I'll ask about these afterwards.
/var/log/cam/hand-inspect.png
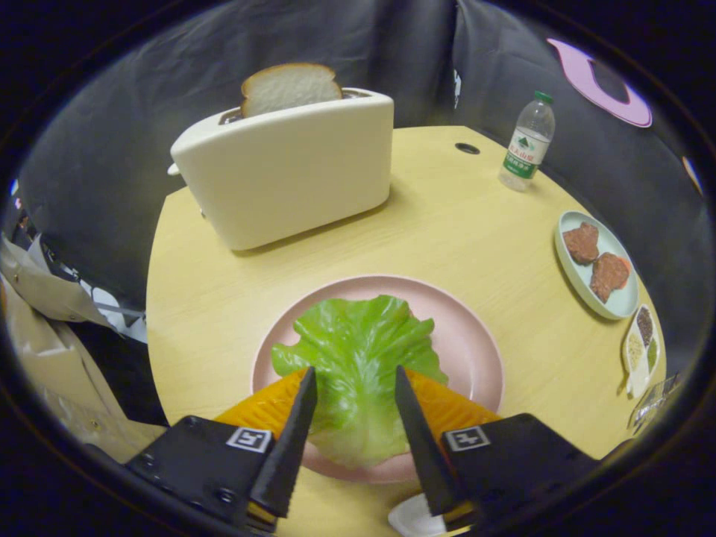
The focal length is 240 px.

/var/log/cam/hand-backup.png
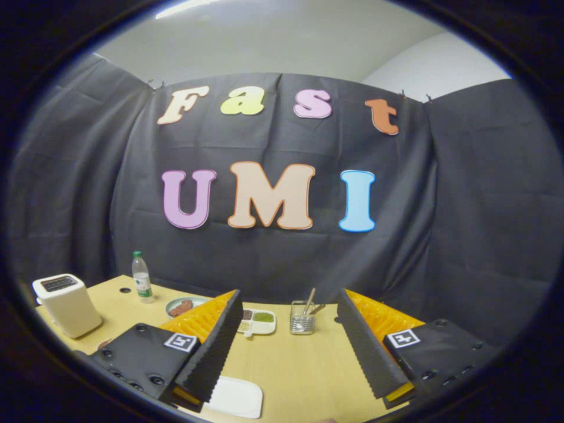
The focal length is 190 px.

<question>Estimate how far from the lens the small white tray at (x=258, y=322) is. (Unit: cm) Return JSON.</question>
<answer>{"estimate_cm": 51.5}</answer>
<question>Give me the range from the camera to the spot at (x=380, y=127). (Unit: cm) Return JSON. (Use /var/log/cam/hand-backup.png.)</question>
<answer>{"estimate_cm": 82.9}</answer>
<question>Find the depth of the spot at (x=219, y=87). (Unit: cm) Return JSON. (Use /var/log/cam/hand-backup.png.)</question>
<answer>{"estimate_cm": 84.4}</answer>
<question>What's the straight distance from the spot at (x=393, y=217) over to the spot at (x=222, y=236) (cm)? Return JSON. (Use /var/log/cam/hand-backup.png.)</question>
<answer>{"estimate_cm": 77.4}</answer>
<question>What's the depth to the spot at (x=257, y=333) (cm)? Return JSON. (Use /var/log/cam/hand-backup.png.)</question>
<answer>{"estimate_cm": 45.4}</answer>
